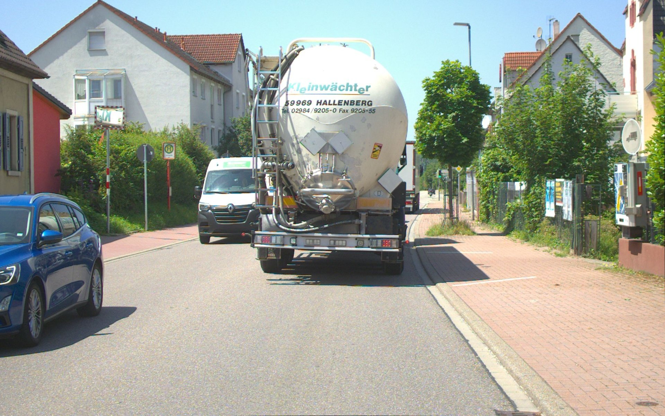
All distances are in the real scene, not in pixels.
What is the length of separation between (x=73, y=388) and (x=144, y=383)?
0.59 meters

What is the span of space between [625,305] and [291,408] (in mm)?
7470

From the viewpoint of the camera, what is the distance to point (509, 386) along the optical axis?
939cm

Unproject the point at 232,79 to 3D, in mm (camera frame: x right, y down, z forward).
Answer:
(-6277, -7926, 76458)

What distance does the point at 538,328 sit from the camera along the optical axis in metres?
12.7

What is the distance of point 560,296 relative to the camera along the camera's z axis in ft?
53.3

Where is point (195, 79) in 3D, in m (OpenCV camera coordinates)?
(-7.92, -7.26, 69.64)

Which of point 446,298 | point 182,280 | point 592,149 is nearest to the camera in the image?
point 446,298

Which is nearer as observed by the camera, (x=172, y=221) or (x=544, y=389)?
(x=544, y=389)

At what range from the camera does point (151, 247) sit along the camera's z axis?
3117cm

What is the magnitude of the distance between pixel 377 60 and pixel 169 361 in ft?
29.4

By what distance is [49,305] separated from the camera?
38.2 feet

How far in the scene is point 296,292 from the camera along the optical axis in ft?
57.1

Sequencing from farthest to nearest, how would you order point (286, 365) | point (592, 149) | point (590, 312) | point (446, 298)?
point (592, 149) → point (446, 298) → point (590, 312) → point (286, 365)

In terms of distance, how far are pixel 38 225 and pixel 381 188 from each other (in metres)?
6.78

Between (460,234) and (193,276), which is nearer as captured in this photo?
(193,276)

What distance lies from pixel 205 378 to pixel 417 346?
2.86 m

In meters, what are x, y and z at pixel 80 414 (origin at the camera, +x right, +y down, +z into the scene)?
(-1.69, 1.41, 8.01)

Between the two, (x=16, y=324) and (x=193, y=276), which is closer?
(x=16, y=324)

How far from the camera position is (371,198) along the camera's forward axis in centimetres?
1873

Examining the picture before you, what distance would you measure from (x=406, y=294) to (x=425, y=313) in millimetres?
2625

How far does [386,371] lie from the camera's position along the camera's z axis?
10.0 meters

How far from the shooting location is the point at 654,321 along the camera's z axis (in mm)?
12994
